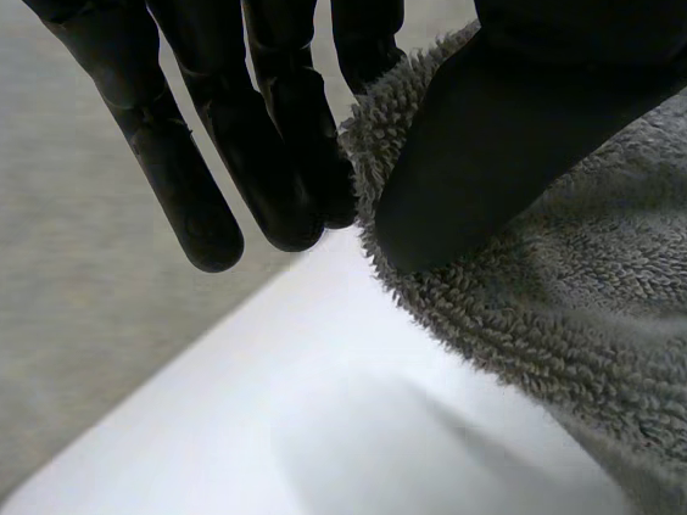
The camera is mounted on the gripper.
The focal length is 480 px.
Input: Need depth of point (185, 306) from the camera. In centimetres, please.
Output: 66.1 cm
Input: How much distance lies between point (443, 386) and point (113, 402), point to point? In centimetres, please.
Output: 48.2 cm
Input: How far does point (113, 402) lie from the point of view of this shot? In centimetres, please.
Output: 64.2 cm
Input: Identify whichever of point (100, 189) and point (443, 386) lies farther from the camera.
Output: Point (100, 189)
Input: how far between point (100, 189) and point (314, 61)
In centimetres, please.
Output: 33.5 cm
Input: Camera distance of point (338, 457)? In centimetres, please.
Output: 36.7 cm
